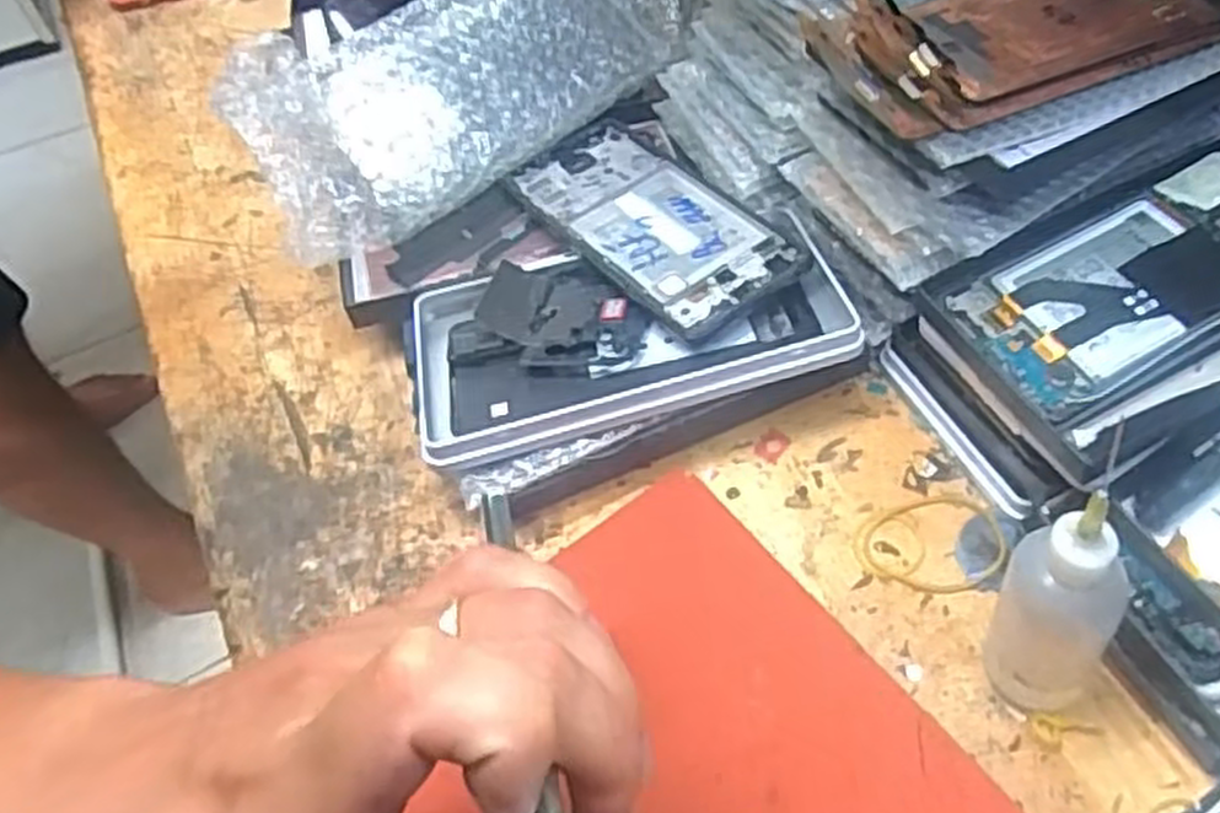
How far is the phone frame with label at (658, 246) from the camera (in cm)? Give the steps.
Edges: (561, 143), (751, 304)
True size ≈ 11.9 cm
Apparent size = √((751 - 561)² + (304 - 143)²) = 249 px
Focal length ≈ 960 px
Depth = focal length × true size / apparent size = 960 × 11.9 / 249 = 45.9 cm
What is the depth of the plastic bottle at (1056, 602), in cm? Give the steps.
Edges: (1097, 492), (1027, 712)
True size ≈ 7.3 cm
Apparent size = √((1097 - 1027)² + (712 - 492)²) = 231 px
Depth = focal length × true size / apparent size = 960 × 7.3 / 231 = 30.3 cm
